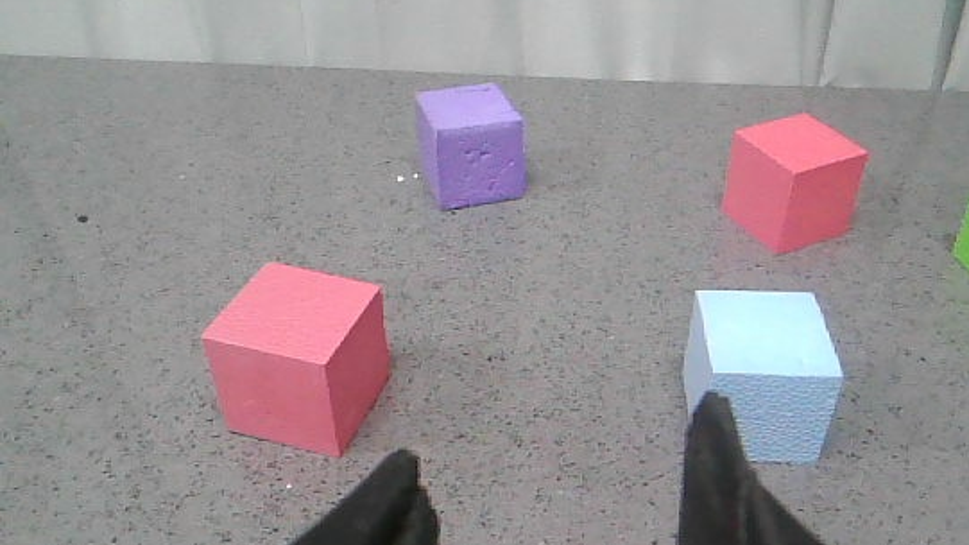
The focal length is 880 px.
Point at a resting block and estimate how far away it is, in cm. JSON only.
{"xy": [296, 348], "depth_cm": 39.1}
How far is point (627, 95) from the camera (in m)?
0.748
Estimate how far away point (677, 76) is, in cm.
77.1
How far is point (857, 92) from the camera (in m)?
0.766
